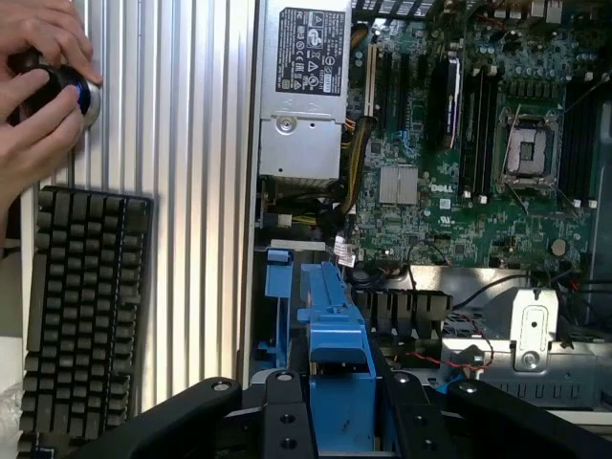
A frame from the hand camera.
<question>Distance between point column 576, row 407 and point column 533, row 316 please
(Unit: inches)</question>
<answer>4.4 in</answer>
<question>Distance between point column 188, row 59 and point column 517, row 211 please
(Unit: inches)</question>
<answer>17.3 in</answer>
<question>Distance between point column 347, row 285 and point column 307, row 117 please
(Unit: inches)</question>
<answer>8.9 in</answer>
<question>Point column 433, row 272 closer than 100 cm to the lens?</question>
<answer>yep</answer>
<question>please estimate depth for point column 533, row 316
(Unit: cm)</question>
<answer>37.9 cm</answer>
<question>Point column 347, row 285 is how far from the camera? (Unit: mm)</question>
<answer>452 mm</answer>
